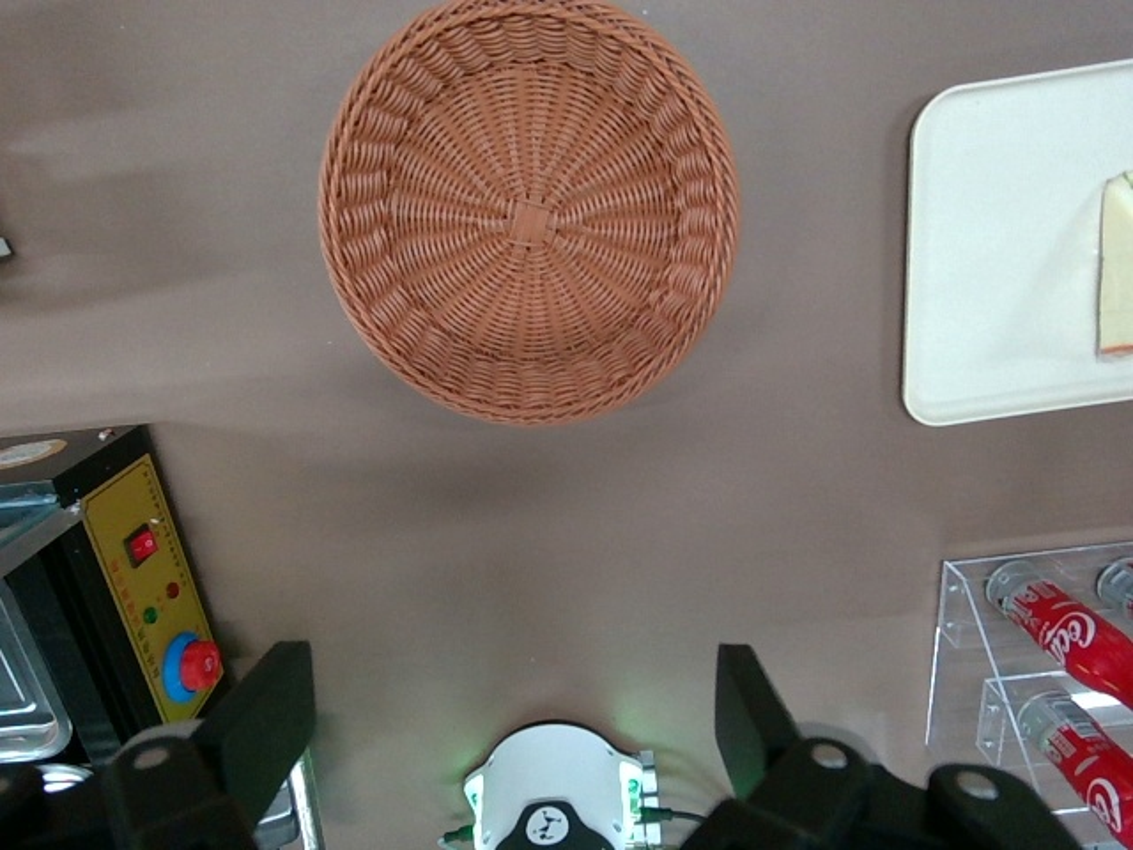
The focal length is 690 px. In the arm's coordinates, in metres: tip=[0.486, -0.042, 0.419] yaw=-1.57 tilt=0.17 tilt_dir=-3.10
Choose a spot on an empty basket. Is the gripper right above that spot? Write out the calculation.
Empty basket: pixel (530, 206)
Spot straight below the gripper: (548, 333)
Offset right in the picture ≈ -0.012 m
Offset up in the picture ≈ 0.097 m
Picture right, in the arm's axes = (cos(yaw), sin(yaw)) = (cos(-1.57), sin(-1.57)) = (0.001, -1.000)
Picture up, in the arm's axes = (-sin(yaw), cos(yaw)) = (1.000, 0.001)
Move = offset right * picture right + offset up * picture up = -0.012 * (0.001, -1.000) + 0.097 * (1.000, 0.001) = (0.097, 0.012) m
New position = tip + move = (0.486, -0.042) + (0.097, 0.012) = (0.583, -0.030) m
Length of the move = sqrt(0.097^2 + 0.012^2) = 0.098 m
Lined up (within 0.02 m)? 0.098 >= 0.02, so no
